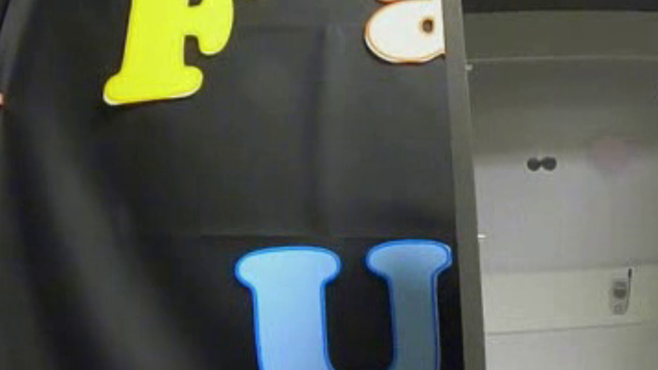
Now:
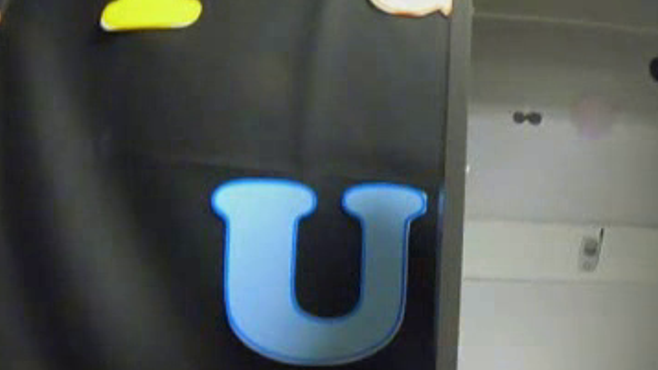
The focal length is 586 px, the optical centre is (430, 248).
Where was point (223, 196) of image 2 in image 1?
[247, 266]
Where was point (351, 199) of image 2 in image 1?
[376, 259]
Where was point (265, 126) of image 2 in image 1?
[281, 191]
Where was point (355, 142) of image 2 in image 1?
[373, 200]
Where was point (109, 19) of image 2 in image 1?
[111, 94]
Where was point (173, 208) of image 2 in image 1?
[199, 282]
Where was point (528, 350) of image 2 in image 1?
out of view
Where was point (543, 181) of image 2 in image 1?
[564, 226]
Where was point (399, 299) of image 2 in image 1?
[433, 354]
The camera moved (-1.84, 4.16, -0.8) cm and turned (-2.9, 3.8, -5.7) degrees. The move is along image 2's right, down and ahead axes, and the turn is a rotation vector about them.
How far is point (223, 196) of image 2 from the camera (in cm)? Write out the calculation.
Match in image 1: (247, 266)
Lens distortion: too large to triangulate
Depth by eye ≈ 80.1 cm
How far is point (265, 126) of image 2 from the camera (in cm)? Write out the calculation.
Match in image 1: (281, 191)
Lens distortion: too large to triangulate
Depth by eye ≈ 82.3 cm
